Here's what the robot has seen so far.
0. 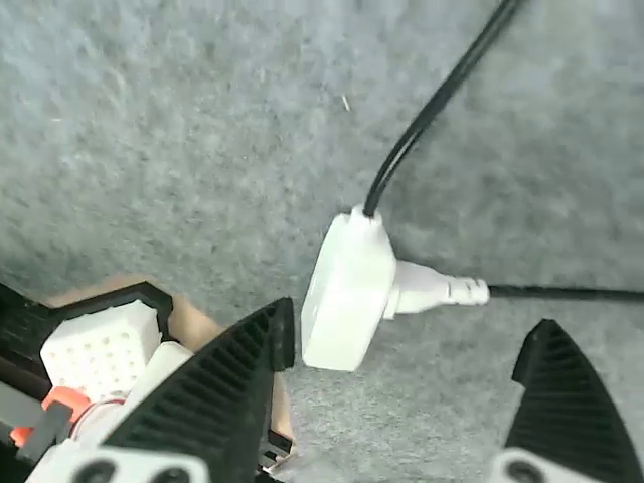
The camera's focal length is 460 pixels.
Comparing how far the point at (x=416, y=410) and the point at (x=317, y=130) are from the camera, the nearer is the point at (x=317, y=130).
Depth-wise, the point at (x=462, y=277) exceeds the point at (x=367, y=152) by 23 mm.
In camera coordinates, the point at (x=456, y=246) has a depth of 169 mm.
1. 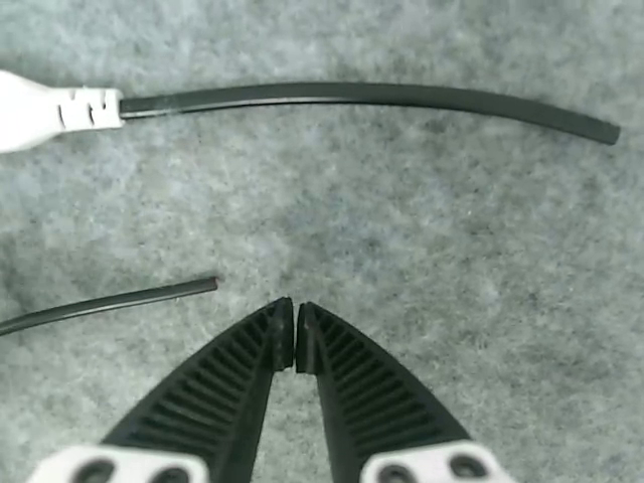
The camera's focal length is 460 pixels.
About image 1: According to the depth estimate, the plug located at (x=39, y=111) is 116 mm from the camera.
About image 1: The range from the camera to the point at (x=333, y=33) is 120 mm.
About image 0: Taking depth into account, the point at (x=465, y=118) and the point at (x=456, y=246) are 48 mm apart.
